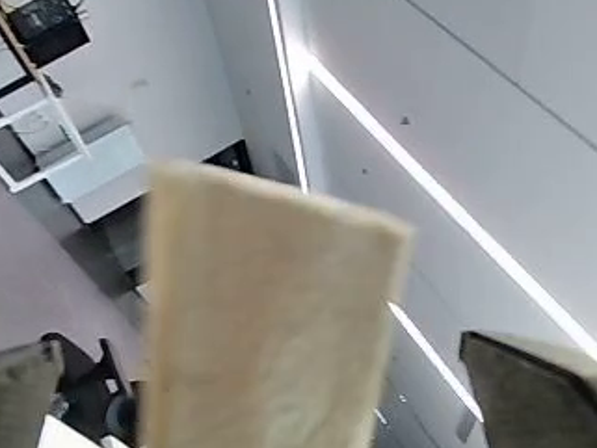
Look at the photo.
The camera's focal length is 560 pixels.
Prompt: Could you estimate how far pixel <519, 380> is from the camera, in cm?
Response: 8.2 cm

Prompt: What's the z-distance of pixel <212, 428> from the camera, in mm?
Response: 72 mm

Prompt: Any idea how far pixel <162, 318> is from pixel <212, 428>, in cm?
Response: 1.7 cm

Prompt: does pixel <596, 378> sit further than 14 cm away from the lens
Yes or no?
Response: no

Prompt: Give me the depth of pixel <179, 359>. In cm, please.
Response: 7.4 cm

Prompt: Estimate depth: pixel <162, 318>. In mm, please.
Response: 75 mm

